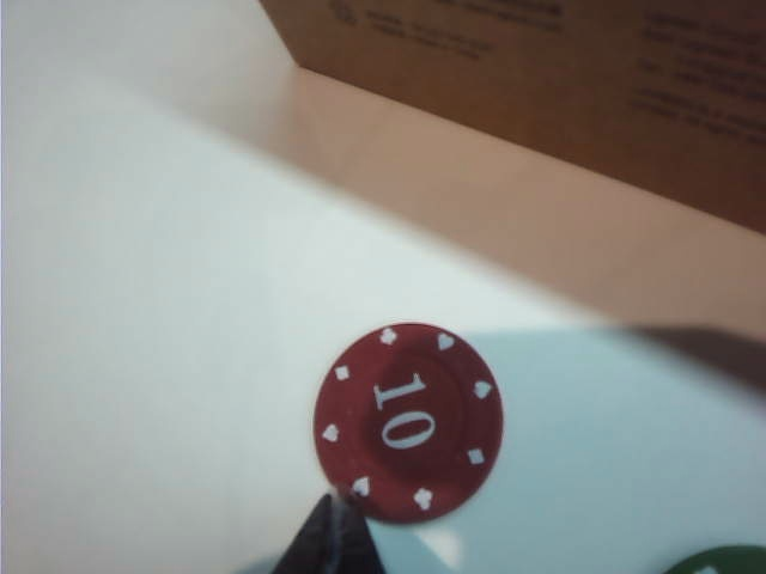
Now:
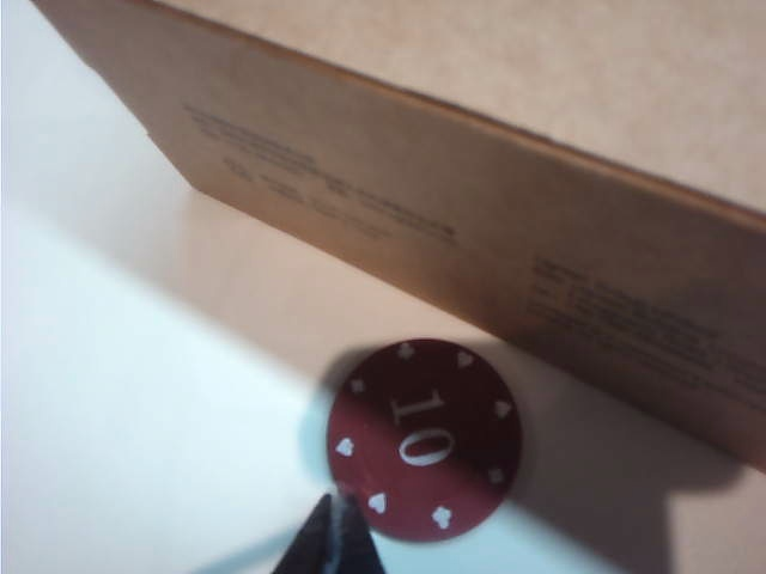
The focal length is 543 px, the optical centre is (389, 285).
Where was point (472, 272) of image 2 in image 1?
[575, 70]
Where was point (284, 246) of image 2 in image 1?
[380, 109]
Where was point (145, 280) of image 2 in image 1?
[253, 148]
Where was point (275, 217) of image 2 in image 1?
[374, 74]
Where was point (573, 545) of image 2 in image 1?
[672, 352]
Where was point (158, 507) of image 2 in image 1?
[272, 334]
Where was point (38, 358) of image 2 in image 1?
[162, 218]
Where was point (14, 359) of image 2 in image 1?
[141, 220]
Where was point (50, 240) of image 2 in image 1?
[169, 121]
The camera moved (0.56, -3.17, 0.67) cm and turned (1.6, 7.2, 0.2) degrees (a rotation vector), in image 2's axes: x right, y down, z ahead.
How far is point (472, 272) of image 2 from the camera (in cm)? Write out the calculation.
Same point in image 1: (575, 70)
Lens distortion: small
With the camera's turn undone = (575, 70) rotated by (-1.6, -7.2, -0.2) degrees = (499, 94)
Disparity in y = 94 - 272 = -178 px
Pixels from centre = 94 - 285 = -191 px
Depth = (focal length · move down - pixels from centre · move ahead) / disparity = (543 · (-3.17) - (-191) · 0.67) / (-178) = (-1721.31 - (-127.97)) / (-178) = -1593.34 / (-178) = 9.0 cm
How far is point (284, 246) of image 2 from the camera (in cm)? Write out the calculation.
Same point in image 1: (380, 109)
Lens distortion: small
With the camera's turn undone = (380, 109) rotated by (-1.6, -7.2, -0.2) degrees = (311, 124)
Disparity in y = 124 - 246 = -122 px
Pixels from centre = 124 - 285 = -161 px
Depth = (focal length · move down - pixels from centre · move ahead) / disparity = (543 · (-3.17) - (-161) · 0.67) / (-122) = (-1721.31 - (-107.87)) / (-122) = -1613.44 / (-122) = 13.2 cm
